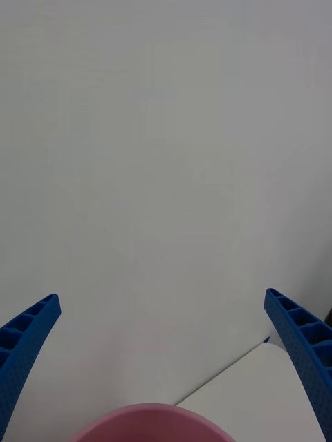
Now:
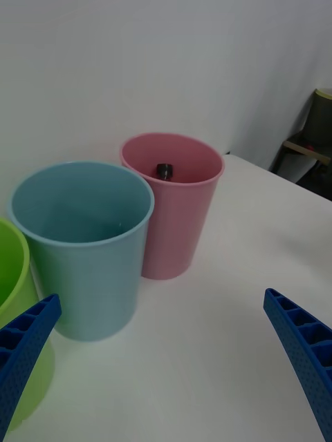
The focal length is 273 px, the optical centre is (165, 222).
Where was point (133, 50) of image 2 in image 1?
[132, 229]
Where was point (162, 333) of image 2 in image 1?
out of view
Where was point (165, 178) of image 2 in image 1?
out of view
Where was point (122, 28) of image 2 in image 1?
[114, 200]
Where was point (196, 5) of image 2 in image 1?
[242, 170]
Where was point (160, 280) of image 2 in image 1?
out of view
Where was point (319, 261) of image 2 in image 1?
out of view
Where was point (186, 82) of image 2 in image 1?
[218, 264]
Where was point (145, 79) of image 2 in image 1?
[150, 267]
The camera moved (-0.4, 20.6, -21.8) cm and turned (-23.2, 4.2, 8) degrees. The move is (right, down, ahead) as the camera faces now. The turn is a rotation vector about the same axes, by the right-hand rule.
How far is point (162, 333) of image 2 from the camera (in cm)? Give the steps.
In image 1: out of view, so can't triangulate
Depth ≈ 44.9 cm
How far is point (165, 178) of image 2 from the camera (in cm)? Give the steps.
In image 1: out of view, so can't triangulate
Depth ≈ 48.9 cm
